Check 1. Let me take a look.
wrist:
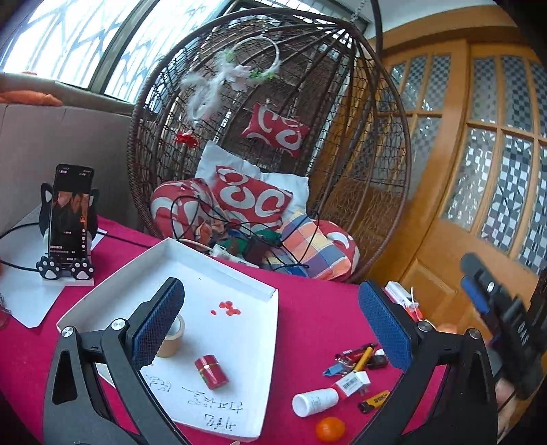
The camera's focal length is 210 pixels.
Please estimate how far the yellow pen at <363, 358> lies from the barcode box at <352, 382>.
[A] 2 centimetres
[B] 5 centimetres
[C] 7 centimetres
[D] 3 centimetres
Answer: C
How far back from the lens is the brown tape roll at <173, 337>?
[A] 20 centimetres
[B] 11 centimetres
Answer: A
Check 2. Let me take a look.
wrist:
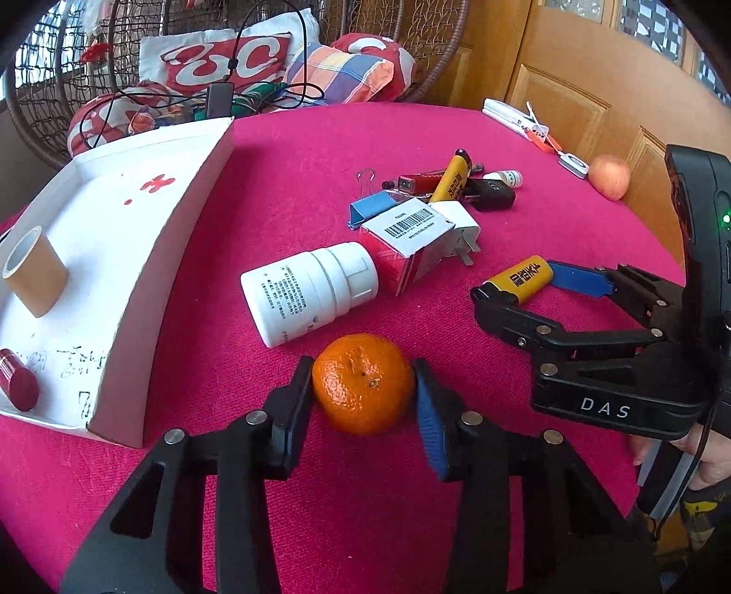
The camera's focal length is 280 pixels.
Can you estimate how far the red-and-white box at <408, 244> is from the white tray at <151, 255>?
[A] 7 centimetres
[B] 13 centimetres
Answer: B
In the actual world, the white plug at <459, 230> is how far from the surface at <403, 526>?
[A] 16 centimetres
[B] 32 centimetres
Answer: A
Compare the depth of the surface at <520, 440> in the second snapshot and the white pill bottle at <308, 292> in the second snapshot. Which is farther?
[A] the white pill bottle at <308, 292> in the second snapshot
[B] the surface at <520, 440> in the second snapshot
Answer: A
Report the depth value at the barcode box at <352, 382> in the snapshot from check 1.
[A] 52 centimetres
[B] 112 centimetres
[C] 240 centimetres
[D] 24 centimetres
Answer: D
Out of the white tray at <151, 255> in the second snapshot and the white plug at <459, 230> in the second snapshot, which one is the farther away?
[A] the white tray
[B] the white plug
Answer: B
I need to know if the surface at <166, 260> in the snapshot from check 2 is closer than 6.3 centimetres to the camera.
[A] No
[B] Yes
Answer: A
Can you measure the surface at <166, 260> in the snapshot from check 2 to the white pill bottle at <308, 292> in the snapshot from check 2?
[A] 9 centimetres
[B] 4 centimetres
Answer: A
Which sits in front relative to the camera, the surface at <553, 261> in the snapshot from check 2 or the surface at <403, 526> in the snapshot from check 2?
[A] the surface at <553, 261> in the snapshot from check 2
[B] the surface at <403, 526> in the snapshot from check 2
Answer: B
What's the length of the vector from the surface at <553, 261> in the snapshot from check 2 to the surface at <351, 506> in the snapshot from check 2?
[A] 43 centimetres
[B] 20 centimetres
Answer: B
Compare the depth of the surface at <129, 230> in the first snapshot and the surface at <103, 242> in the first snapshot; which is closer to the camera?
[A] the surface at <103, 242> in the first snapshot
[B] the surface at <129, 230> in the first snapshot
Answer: A
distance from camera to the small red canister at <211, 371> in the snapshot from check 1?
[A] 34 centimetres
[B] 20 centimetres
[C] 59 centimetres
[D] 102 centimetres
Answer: B
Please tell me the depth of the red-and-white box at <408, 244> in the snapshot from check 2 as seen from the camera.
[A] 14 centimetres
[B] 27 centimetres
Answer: A
